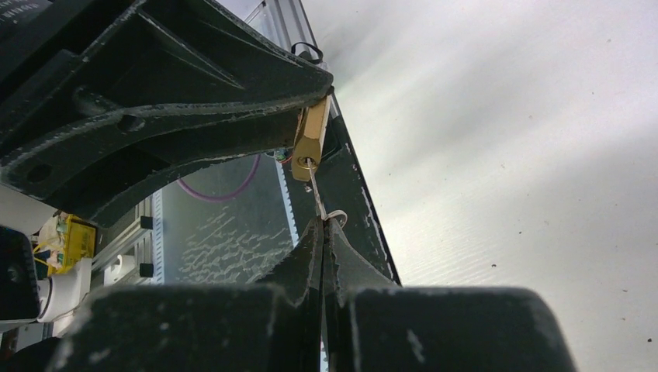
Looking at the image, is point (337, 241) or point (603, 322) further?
point (603, 322)

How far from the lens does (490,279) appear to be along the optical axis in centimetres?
30.8

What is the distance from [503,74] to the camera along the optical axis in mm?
346

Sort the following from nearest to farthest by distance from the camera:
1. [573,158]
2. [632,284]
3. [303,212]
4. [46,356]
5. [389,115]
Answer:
[632,284] → [573,158] → [389,115] → [303,212] → [46,356]

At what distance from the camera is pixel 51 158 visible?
114mm

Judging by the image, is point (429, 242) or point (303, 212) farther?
point (303, 212)

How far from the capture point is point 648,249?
0.249 metres

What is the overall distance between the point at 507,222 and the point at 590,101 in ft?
0.420

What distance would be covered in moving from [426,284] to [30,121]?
0.331 metres

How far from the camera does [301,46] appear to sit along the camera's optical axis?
1.836ft

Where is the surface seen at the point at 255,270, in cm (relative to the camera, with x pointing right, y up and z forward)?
(-10.6, -12.3, 49.6)

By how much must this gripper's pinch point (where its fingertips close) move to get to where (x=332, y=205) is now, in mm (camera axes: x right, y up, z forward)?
(8, -8, 289)

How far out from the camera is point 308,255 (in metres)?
0.099

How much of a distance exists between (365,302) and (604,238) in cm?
32.0

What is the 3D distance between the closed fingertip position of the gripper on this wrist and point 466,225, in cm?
23.2

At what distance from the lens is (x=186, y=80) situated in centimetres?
14.0

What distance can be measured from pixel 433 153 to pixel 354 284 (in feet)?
1.053

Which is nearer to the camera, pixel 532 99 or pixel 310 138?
pixel 310 138

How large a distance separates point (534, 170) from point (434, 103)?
131 millimetres

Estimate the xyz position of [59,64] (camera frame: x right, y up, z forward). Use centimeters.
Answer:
(-9.5, 4.3, 11.8)

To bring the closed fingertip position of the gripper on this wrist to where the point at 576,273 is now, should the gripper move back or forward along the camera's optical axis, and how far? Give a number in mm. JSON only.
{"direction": "forward", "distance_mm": 122}

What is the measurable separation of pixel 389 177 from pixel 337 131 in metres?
0.110

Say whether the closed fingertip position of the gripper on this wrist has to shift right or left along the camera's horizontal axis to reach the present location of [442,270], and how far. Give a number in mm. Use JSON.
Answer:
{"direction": "right", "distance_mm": 118}

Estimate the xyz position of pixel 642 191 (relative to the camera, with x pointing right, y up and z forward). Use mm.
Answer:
(245, -3, 259)

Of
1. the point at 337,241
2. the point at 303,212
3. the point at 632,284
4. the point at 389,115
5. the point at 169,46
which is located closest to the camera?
the point at 337,241

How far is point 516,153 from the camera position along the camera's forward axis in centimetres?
32.0

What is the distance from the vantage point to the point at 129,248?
778 millimetres
